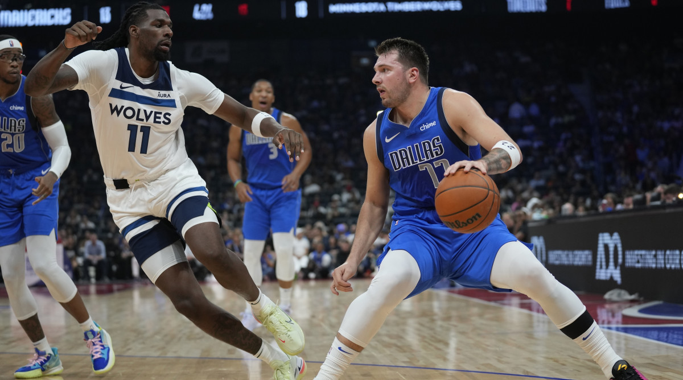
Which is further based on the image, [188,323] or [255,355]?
[188,323]

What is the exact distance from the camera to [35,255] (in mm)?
4277

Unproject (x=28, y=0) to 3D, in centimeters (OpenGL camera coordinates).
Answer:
(-946, 574, -1895)

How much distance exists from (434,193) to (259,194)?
362 cm

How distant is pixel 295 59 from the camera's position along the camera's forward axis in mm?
25453

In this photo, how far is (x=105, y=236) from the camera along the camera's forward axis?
58.5ft

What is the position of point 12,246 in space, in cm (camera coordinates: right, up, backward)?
(-227, -39, -432)

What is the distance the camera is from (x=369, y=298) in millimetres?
3000

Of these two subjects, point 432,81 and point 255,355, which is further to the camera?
point 432,81

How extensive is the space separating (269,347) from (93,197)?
58.7 ft

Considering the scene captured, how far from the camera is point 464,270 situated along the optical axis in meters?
3.24

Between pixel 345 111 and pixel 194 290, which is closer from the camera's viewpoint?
pixel 194 290

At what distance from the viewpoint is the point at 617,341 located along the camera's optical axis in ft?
16.5

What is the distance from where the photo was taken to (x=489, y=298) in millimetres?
9617

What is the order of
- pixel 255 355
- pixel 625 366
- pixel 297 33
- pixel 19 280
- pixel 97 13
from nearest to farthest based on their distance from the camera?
pixel 625 366, pixel 255 355, pixel 19 280, pixel 97 13, pixel 297 33

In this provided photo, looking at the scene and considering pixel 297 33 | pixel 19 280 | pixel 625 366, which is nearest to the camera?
pixel 625 366

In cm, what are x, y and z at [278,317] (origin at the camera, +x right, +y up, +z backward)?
(-36, -73, -360)

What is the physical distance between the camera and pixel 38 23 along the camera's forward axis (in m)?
19.0

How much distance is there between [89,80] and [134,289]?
10.9 meters

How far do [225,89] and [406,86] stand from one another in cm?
2098

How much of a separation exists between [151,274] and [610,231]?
22.6 ft

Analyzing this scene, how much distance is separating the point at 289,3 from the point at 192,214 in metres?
17.2

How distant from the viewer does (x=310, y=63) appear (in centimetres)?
2544
